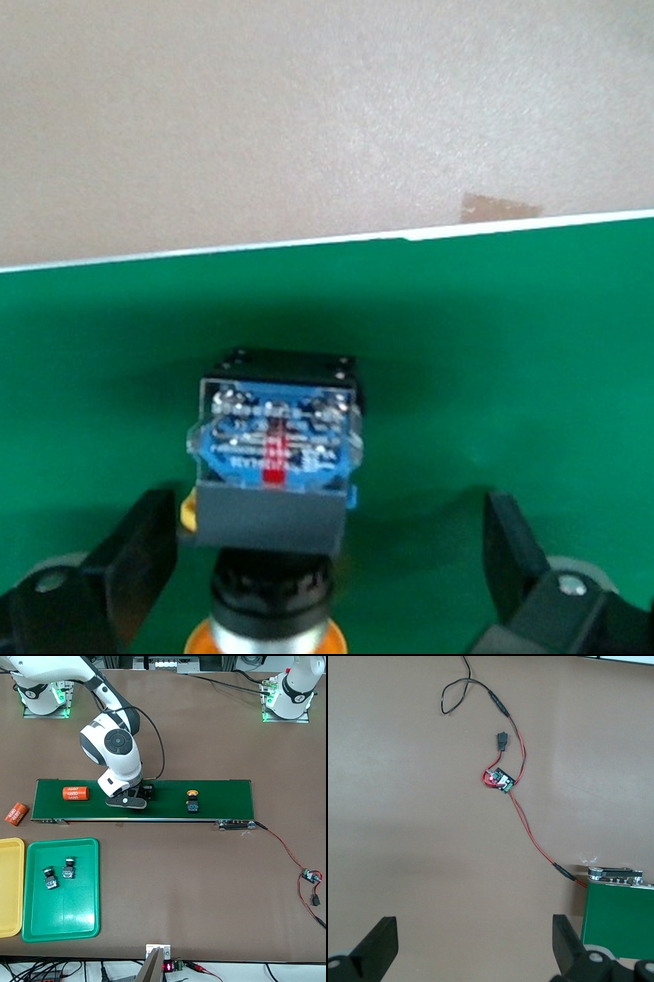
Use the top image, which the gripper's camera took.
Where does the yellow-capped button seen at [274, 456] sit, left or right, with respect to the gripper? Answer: left
